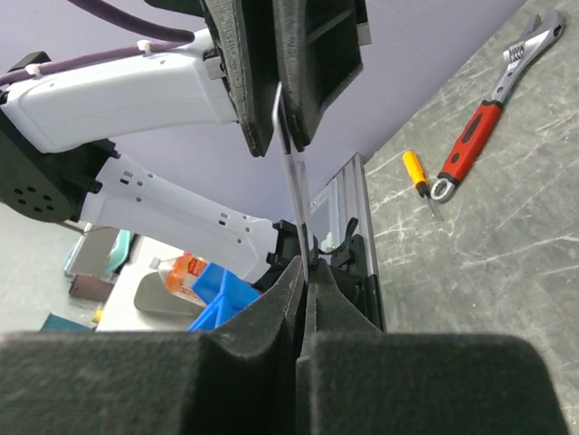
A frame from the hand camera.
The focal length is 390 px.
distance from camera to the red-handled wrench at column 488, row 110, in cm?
44.3 cm
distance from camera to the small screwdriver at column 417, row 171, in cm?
51.5 cm
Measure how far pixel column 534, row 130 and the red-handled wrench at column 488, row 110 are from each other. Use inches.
2.7 in
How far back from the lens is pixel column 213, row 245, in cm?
43.4 cm
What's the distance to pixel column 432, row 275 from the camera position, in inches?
16.8 in
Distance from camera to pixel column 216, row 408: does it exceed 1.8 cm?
Yes
